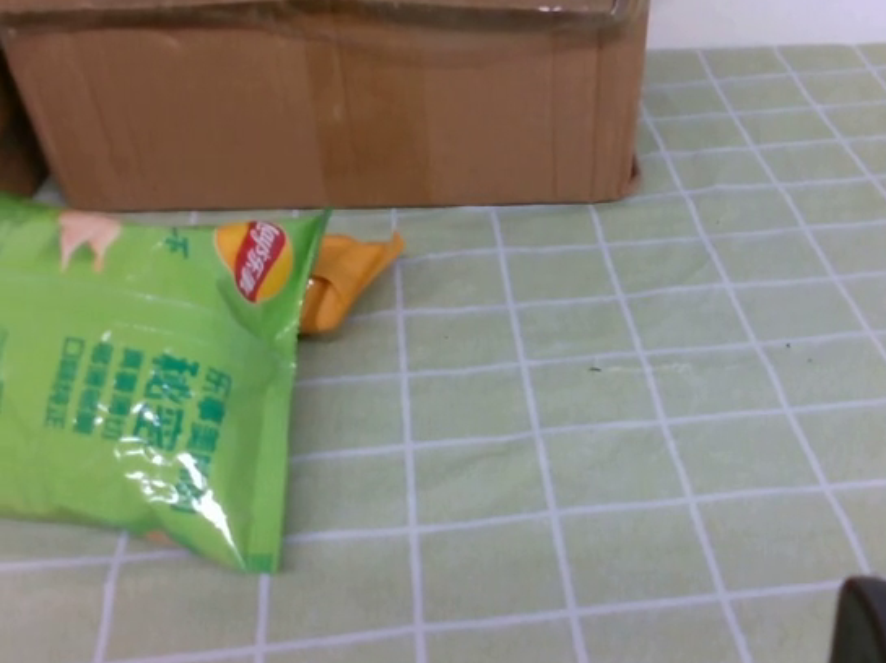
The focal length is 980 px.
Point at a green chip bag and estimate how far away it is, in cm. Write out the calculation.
Pixel: (150, 337)
Opposite edges: (145, 536), (163, 227)
Span in the image = sqrt((163 - 145)**2 + (536 - 227)**2) = 310 px
Real span ~ 10.1 cm
Depth = focal length * real span / span in the image = 980 * 10.1 / 310 = 31.9 cm
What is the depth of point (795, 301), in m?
0.437
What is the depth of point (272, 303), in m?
0.352
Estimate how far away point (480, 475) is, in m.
0.357
